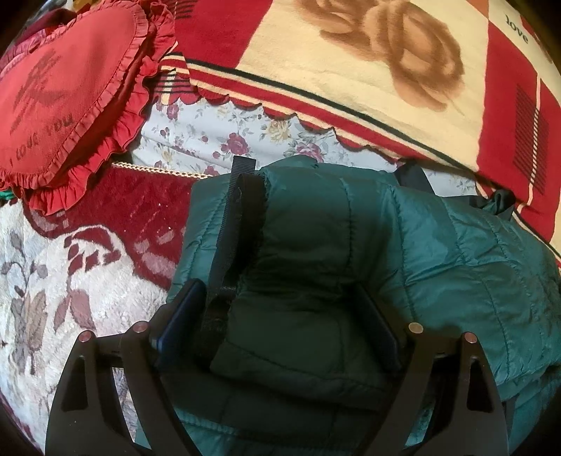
### Along the viewing direction, how far away is the point at (248, 97)?
7.3 in

### Would you say the point at (299, 116) sits under 4 in away from the camera?
no

### What's the spatial distance between the point at (248, 97) and the point at (218, 168)?
3.3 in

### Tell me how far it is between the point at (391, 309) and the point at (310, 147).
6.5 in

